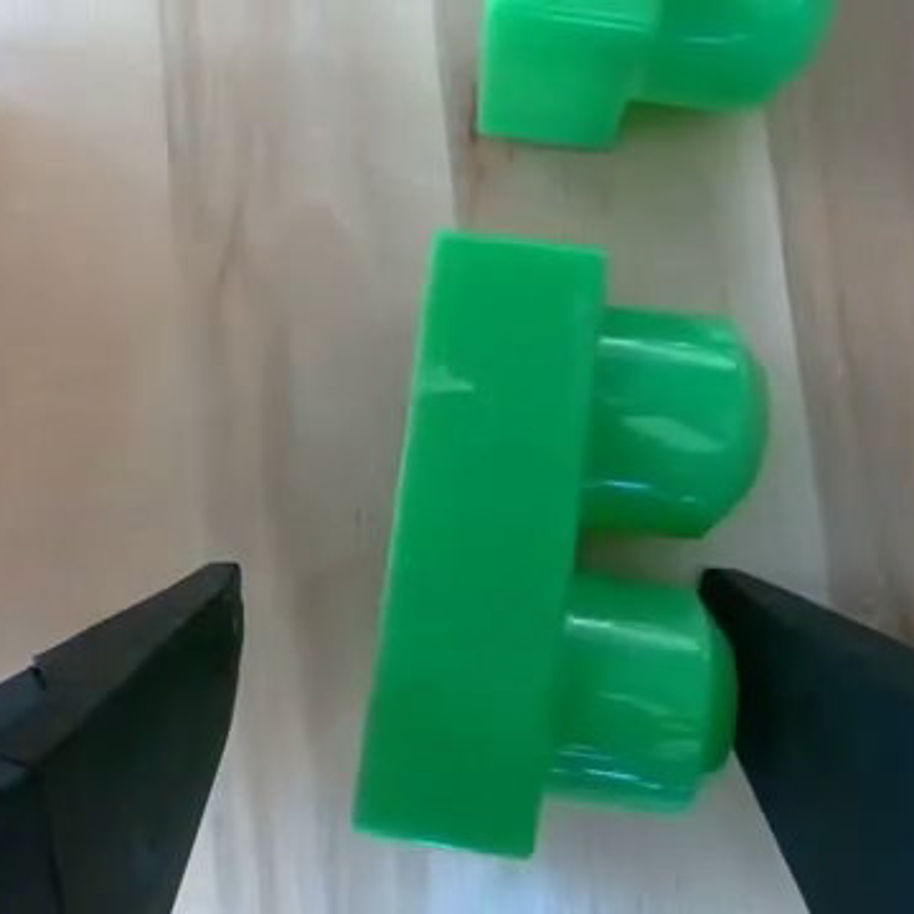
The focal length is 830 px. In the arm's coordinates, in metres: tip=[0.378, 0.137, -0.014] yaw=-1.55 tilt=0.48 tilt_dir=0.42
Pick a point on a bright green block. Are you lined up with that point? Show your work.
Bright green block: pixel (526, 646)
Spot straight below the gripper: (493, 608)
Offset right in the image ≈ 0.007 m
Offset up in the image ≈ 0.000 m
Image right, in the arm's axes = (cos(yaw), sin(yaw)) = (cos(-1.55), sin(-1.55)) = (0.021, -1.000)
Image up, in the arm's axes = (-sin(yaw), cos(yaw)) = (1.000, 0.021)
Move = offset right × image right + offset up × image up = 0.007 × (0.021, -1.000) + 0.000 × (1.000, 0.021) = (0.000, -0.007) m
Goal = tip + move = (0.378, 0.137) + (0.000, -0.007) = (0.378, 0.130) m
Length of the move = √(0.000² + (-0.007)²) = 0.007 m
Lined up (within 0.02 m)? 0.007 < 0.02, so yes
